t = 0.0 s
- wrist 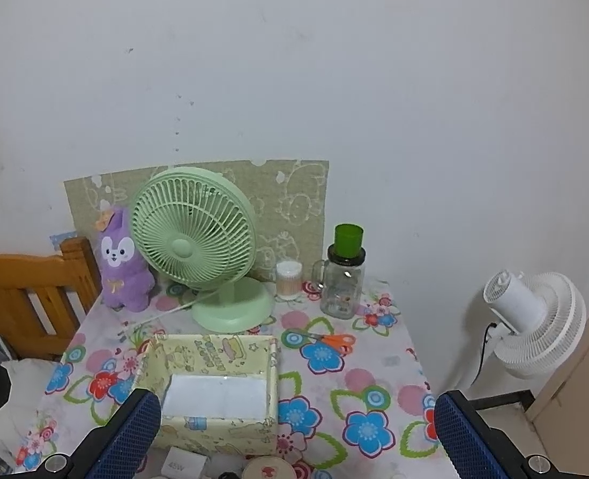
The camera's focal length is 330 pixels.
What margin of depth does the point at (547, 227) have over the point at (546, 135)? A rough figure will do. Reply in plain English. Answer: by 12 cm
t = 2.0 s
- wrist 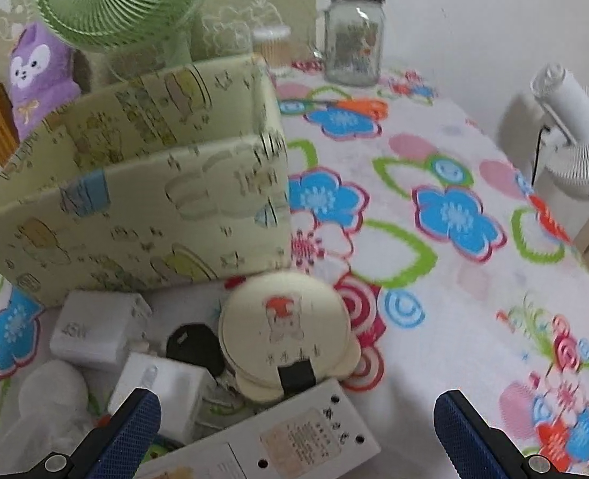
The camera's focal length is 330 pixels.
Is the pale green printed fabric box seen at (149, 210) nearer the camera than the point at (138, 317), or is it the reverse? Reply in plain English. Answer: The pale green printed fabric box seen at (149, 210) is closer.
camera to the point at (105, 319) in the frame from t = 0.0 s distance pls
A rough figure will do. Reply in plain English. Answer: The camera is 64 cm from the point at (105, 319) in the frame from t = 0.0 s.
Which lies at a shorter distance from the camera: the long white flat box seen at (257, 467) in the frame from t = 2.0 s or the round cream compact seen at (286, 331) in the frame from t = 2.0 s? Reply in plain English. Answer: Pretty sure it's the long white flat box.
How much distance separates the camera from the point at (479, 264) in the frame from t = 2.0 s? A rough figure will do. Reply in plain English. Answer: Depth: 21 cm.
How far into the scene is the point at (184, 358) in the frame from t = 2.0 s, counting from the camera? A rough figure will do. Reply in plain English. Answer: That's 17 cm.
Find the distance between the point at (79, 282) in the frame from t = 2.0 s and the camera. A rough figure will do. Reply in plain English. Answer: Roughly 18 cm.
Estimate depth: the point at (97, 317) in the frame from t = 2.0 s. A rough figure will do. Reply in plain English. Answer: Estimated at 17 cm.
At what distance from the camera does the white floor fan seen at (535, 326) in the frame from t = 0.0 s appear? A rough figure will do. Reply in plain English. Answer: The white floor fan seen at (535, 326) in the frame from t = 0.0 s sits about 61 cm away.
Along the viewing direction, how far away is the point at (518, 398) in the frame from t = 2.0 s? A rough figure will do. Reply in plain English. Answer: Looks like 15 cm.
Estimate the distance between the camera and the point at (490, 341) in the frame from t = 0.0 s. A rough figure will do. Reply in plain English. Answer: Somewhere near 70 cm.
